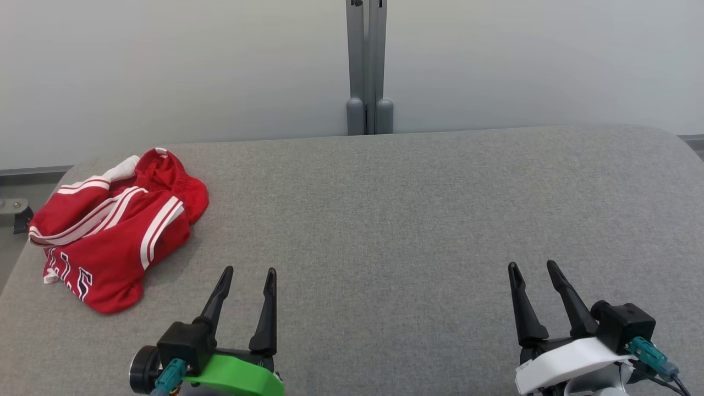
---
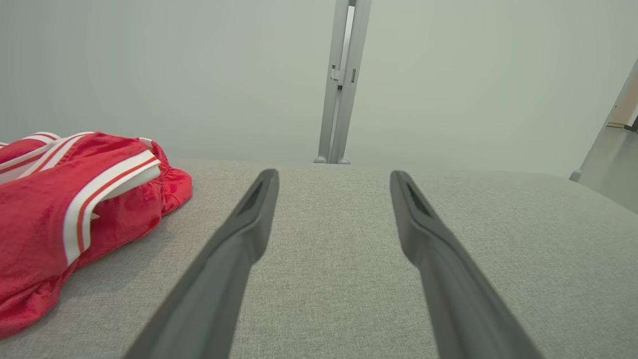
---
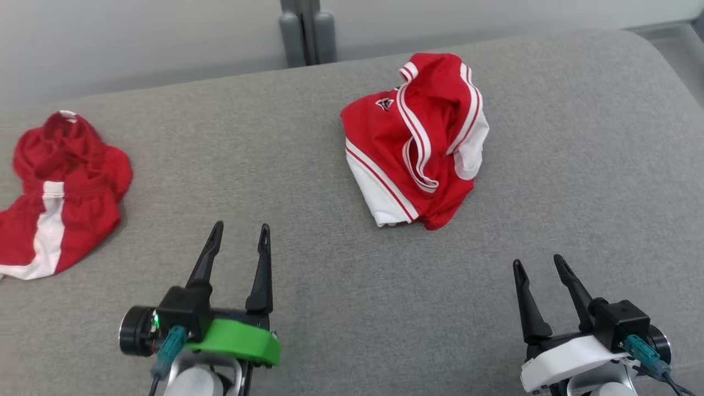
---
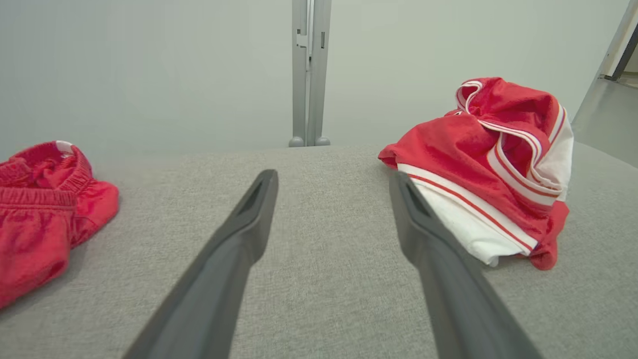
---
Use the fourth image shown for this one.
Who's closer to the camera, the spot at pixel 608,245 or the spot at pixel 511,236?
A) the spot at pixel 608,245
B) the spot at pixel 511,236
B) the spot at pixel 511,236
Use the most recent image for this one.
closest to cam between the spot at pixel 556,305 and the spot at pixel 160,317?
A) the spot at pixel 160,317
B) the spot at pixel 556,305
A) the spot at pixel 160,317
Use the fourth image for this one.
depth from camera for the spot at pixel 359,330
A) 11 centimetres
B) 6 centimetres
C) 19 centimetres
C) 19 centimetres
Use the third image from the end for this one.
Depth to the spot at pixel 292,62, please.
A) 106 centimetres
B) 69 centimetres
B) 69 centimetres
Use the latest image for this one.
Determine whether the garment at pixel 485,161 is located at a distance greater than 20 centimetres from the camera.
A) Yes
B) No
A) Yes
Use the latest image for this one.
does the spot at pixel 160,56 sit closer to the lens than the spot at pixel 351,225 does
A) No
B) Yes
A) No
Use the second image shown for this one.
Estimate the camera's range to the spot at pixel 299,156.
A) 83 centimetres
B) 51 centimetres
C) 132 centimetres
A) 83 centimetres
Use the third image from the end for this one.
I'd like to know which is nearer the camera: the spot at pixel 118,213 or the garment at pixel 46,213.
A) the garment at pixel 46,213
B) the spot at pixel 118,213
A) the garment at pixel 46,213
